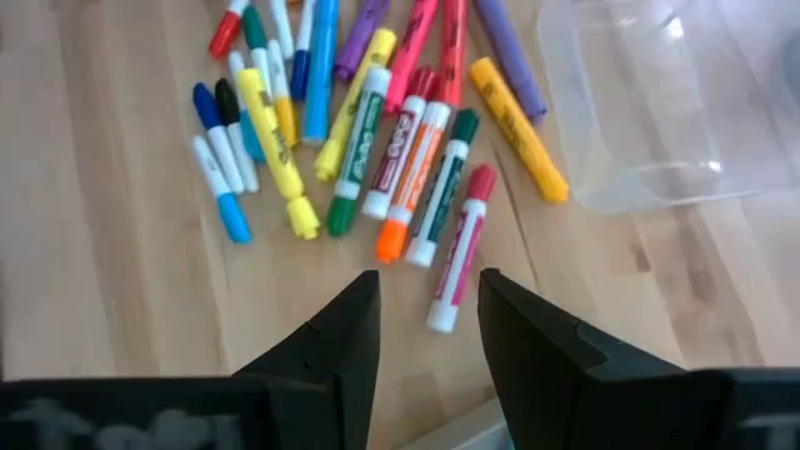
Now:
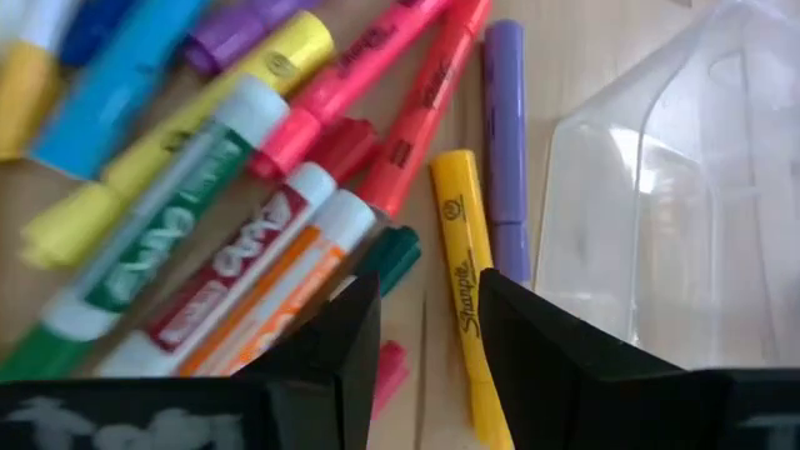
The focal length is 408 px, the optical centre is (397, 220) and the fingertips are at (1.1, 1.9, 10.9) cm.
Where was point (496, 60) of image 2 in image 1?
[482, 2]
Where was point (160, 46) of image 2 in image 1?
[326, 73]
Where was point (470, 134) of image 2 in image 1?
[483, 47]
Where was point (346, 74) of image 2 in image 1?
[408, 47]
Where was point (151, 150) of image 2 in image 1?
[344, 117]
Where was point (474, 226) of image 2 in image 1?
[503, 94]
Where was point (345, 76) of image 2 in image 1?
[408, 49]
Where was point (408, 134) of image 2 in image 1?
[450, 62]
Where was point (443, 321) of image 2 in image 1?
[506, 149]
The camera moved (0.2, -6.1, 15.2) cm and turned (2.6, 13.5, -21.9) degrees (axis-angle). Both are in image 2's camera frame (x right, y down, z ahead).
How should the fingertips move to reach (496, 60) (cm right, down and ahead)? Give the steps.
In image 1: (482, 2)
Lens distortion: small
Corrected for the turn = (482, 2) rotated by (-2.6, -13.5, 21.9) degrees = (453, 60)
Shift in x = 453 - 496 = -43 px
Pixels from centre = 453 - 397 = 56 px
Depth = (focal length * move right - pixels from centre * move ahead) / shift = (408 * 0.2 - 56 * 15.2) / (-43) = (81.6 - 851.2) / (-43) = -769.6 / (-43) = 17.9 cm
Right of the camera = (x - centre x) * depth / focal length = (496 - 397) * 17.9 / 408 = 4.3 cm
Down from the camera = (y - centre y) * depth / focal length = (60 - 220) * 17.9 / 408 = -7.0 cm
Offset = (right, down, depth) - fingertips = (4.3, -7.0, 17.9) - (1.1, 1.9, 10.9) = (3.2, -8.9, 7.0) cm
Would closing now pinch that exact spot? no
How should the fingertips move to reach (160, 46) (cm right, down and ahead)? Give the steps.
In image 1: (326, 73)
Lens distortion: small
Corrected for the turn = (326, 73) rotated by (-2.6, -13.5, 21.9) degrees = (286, 51)
Shift in x = 286 - 160 = 126 px
Pixels from centre = 286 - 397 = -111 px
Depth = (focal length * move right - pixels from centre * move ahead) / shift = (408 * 0.2 - (-111) * 15.2) / 126 = (81.6 - (-1687.2)) / 126 = 1768.8 / 126 = 14.0 cm
Right of the camera = (x - centre x) * depth / focal length = (160 - 397) * 14.0 / 408 = -8.1 cm
Down from the camera = (y - centre y) * depth / focal length = (46 - 220) * 14.0 / 408 = -6.0 cm
Offset = (right, down, depth) - fingertips = (-8.1, -6.0, 14.0) - (1.1, 1.9, 10.9) = (-9.2, -7.9, 3.1) cm
Would closing now pinch that exact spot? no
